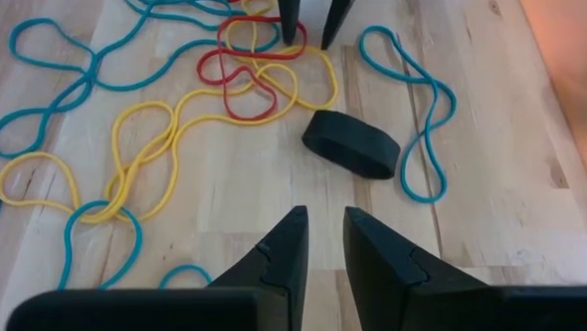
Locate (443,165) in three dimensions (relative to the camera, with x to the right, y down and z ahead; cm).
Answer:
(9.1, 0.0, 19.4)

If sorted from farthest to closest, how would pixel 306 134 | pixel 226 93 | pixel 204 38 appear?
1. pixel 204 38
2. pixel 226 93
3. pixel 306 134

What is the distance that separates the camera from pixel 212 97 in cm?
21.2

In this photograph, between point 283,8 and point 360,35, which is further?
point 360,35

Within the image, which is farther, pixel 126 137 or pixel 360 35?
pixel 360 35

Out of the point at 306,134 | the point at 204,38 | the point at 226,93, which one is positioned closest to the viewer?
the point at 306,134

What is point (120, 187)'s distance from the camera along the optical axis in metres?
0.18

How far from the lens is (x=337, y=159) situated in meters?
0.19

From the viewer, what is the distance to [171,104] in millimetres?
210

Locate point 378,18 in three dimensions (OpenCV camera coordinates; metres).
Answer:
(0.065, -0.112, 0.246)

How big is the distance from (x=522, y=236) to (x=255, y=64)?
19.4 cm

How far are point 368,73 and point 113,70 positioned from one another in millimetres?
173

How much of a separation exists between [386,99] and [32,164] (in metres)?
0.22

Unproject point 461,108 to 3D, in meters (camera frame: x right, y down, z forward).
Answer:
(0.111, -0.038, 0.212)

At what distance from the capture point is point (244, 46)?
231mm

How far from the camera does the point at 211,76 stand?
0.721 feet

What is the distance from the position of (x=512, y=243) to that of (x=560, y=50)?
14.2cm

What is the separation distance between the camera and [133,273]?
16.5 centimetres

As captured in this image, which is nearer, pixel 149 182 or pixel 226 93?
pixel 149 182

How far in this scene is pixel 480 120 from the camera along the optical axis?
0.682 ft

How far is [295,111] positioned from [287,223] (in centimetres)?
13.0

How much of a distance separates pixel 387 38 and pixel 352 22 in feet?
0.10

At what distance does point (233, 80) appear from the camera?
21.8 centimetres
